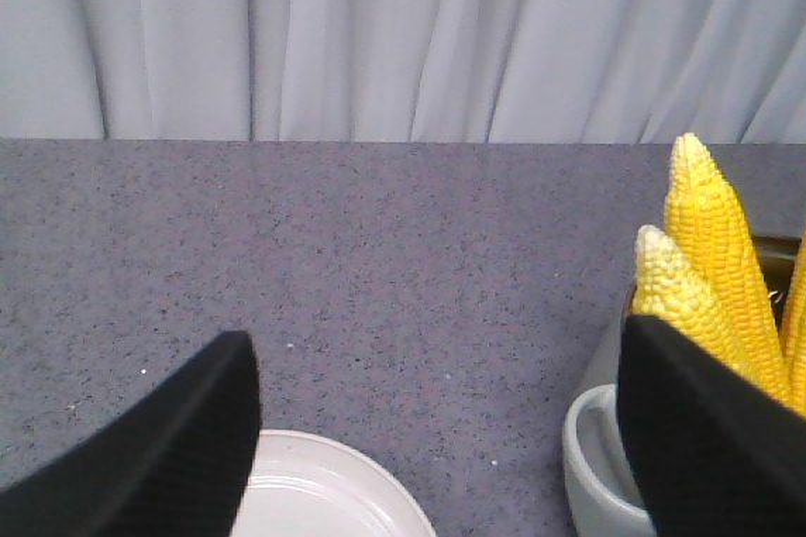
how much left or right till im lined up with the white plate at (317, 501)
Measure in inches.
left 2.5 inches
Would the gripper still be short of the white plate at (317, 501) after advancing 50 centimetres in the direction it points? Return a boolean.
false
